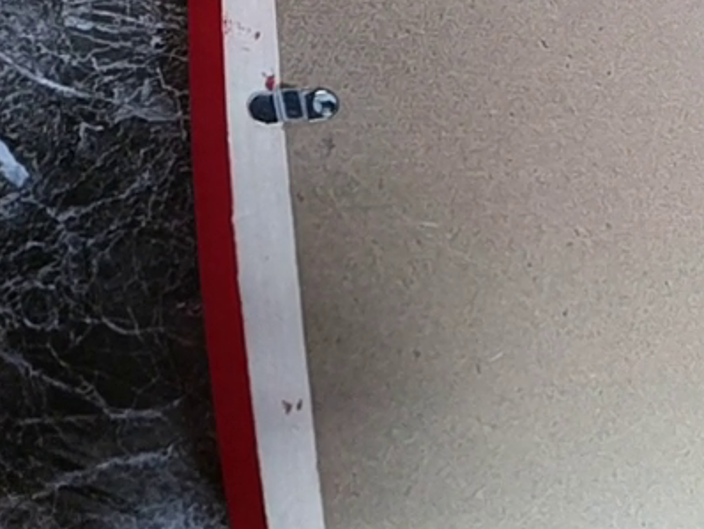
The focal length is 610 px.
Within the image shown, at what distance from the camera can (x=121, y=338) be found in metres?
0.130

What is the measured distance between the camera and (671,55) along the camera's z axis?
19.2cm

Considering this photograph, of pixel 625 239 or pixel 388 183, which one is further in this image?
pixel 625 239

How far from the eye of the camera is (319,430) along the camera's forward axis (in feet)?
0.438

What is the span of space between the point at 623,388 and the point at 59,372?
153 mm

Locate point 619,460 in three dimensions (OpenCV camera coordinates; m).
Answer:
(0.081, 0.059, 0.164)

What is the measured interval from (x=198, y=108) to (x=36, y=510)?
98 millimetres

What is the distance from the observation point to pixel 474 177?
0.513 feet

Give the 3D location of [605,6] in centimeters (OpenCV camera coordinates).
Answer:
(8.6, -8.8, 18.2)

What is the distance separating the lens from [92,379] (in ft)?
0.407

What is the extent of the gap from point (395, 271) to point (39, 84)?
0.095m

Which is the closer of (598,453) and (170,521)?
(170,521)

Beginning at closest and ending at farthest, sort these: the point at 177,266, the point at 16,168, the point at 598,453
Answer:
1. the point at 16,168
2. the point at 177,266
3. the point at 598,453

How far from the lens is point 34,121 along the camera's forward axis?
0.122 m

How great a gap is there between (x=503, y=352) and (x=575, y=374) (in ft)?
0.085

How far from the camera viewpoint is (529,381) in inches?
6.11

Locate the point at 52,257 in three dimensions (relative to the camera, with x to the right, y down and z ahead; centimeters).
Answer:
(-6.6, -0.2, 12.2)

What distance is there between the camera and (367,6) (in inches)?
5.96

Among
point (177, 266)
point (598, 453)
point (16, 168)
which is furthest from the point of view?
point (598, 453)

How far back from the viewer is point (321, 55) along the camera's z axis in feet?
0.475

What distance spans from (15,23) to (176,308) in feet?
0.259

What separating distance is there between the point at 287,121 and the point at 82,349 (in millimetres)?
70

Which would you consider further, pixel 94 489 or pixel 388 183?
pixel 388 183
